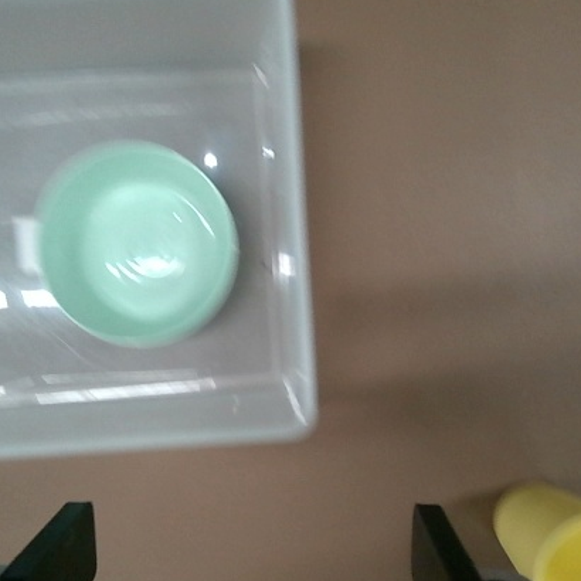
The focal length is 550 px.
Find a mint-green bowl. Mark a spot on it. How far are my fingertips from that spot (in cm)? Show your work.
Where the fingertips would meet: pixel (253, 538), depth ~ 16.4 cm
Mint-green bowl: pixel (139, 245), depth ~ 37.6 cm
Forward = object depth - fingertip depth = 37.6 - 16.4 = 21.2 cm
Right of the fingertips ~ -9.1 cm
Down from the fingertips ~ -12.0 cm
Distance = sqrt(forward**2 + right**2 + down**2) = sqrt(21.2**2 + (-9.1)**2 + (-12.0)**2) = 26.0 cm
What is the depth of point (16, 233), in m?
0.372
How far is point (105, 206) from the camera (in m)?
0.372
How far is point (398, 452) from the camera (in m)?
0.396
